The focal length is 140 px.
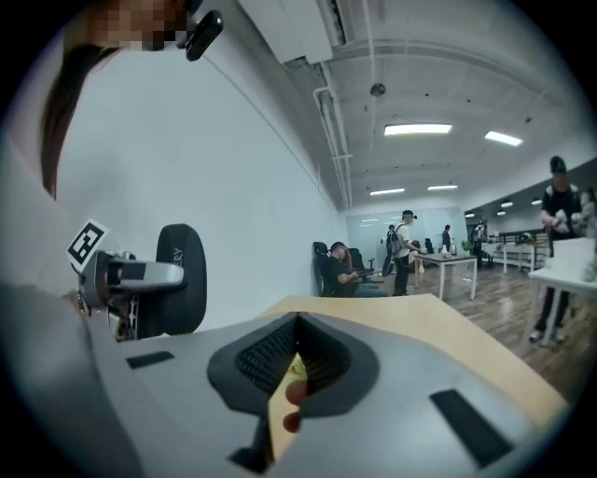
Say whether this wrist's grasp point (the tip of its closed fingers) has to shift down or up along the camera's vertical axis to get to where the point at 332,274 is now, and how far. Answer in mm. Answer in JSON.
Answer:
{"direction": "down", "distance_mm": 314}

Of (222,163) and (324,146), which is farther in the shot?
(324,146)

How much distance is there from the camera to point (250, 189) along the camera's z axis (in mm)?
774

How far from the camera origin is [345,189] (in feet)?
12.445

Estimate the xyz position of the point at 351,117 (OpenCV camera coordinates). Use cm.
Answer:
(103.3, -247.0, 215.2)

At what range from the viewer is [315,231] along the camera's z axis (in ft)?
6.620

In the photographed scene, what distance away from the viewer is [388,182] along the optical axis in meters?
4.313

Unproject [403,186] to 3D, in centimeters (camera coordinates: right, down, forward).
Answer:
(371.7, -198.6, 415.1)

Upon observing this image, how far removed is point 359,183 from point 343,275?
4382 mm

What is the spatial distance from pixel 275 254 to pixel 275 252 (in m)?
0.013

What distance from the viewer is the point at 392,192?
425.2 cm

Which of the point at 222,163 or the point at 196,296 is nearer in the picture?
the point at 196,296

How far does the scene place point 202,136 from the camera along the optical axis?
465 mm

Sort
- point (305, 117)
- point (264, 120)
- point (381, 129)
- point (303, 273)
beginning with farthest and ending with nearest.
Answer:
1. point (381, 129)
2. point (305, 117)
3. point (303, 273)
4. point (264, 120)

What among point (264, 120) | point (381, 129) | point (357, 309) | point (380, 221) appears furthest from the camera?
point (380, 221)

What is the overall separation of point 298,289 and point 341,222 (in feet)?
12.599

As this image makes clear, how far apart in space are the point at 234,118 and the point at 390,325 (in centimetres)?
133.1

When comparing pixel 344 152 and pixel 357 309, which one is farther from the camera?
pixel 344 152

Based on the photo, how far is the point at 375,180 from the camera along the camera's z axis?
447.6 cm

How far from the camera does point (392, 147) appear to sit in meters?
2.860

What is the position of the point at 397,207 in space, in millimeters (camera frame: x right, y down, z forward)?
(3365, -1168, 4155)

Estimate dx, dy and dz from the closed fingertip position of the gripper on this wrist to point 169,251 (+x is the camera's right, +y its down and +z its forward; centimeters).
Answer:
(-16.0, -4.1, 3.7)

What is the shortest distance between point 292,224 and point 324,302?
0.734m

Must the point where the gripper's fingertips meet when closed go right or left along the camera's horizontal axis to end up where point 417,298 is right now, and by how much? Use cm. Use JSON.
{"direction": "right", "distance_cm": 72.0}

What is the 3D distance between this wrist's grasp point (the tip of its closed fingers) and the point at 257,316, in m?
0.726

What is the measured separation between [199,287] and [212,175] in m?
0.580

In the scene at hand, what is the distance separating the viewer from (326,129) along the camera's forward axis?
168.9 centimetres
